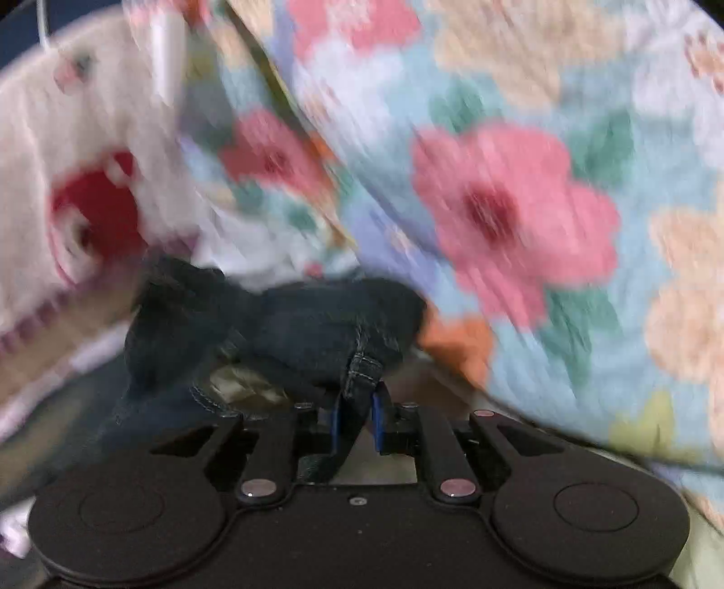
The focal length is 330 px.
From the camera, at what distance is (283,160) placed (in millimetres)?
441

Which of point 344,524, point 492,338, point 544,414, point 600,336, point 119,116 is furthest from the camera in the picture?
point 119,116

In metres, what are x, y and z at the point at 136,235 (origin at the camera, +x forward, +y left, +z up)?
(0.447, 0.353, 0.123)

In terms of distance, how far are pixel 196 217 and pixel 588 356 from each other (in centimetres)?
55.2

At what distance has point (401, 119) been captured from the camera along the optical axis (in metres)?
0.24

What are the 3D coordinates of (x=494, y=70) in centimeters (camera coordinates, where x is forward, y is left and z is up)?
(17.7, -9.6, 16.9)

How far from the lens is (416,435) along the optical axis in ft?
0.29

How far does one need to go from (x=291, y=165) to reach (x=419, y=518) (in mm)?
475

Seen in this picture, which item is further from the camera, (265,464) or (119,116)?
(119,116)

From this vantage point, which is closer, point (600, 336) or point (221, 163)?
point (600, 336)

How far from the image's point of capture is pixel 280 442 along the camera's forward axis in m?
0.07

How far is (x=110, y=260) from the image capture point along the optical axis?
1.371 ft

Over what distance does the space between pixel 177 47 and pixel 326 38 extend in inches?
9.29

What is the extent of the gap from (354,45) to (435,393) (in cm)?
33.0

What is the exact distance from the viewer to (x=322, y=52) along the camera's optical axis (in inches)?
10.96

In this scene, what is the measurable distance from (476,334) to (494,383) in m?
0.04

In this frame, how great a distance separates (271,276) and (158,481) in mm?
413

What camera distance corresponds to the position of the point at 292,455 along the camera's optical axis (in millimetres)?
70

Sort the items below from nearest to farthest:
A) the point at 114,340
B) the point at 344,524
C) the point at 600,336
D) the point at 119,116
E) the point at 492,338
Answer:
the point at 344,524, the point at 600,336, the point at 492,338, the point at 119,116, the point at 114,340

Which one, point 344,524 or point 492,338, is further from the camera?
point 492,338

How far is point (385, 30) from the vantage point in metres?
0.23

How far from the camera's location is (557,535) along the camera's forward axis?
3.9cm

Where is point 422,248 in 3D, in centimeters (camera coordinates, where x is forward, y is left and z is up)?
(30.5, -6.1, 5.9)
